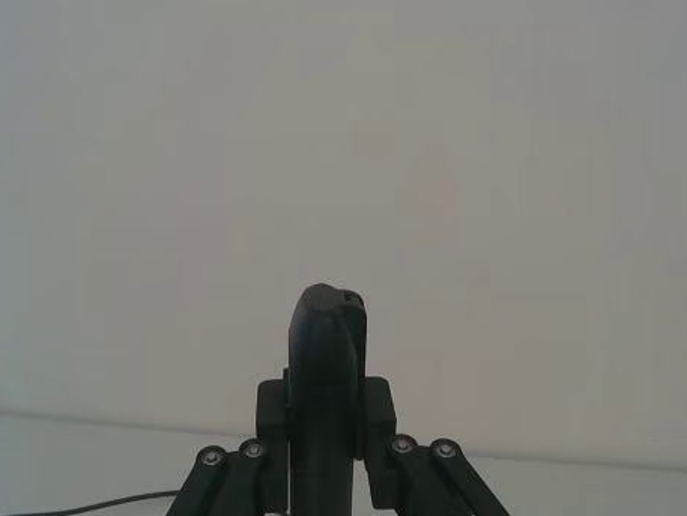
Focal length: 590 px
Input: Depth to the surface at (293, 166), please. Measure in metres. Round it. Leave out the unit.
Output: 0.51
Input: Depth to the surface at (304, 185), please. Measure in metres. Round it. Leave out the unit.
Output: 0.52
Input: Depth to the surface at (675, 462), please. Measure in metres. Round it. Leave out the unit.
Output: 0.50
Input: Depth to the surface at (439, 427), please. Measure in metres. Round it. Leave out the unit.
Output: 0.55
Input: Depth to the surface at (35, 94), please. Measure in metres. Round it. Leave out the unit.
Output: 0.57
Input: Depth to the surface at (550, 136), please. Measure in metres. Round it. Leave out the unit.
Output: 0.45
